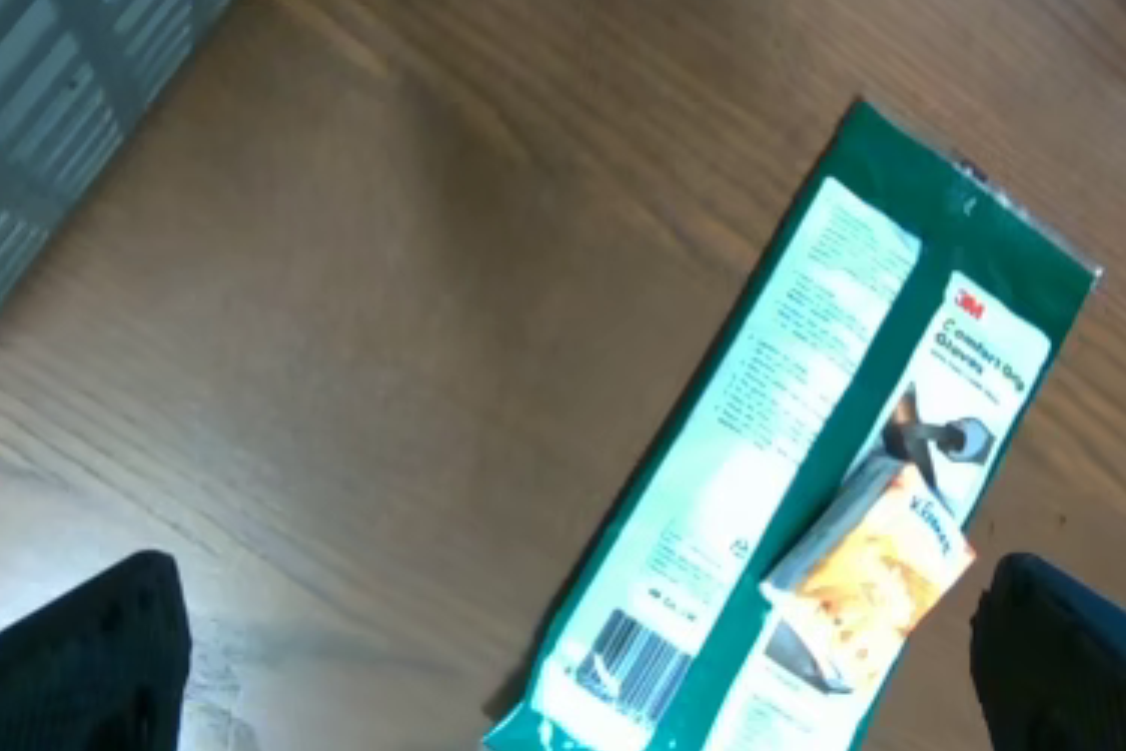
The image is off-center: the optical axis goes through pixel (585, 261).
Give me the signed offset of the package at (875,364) from the camera along each of the axes x right, y down, z forward, in metres.
[0.119, 0.043, 0.404]

With axes x right, y down, z forward, give the vector in metres that goes from the camera to the barcode.
[0.015, 0.152, 0.359]

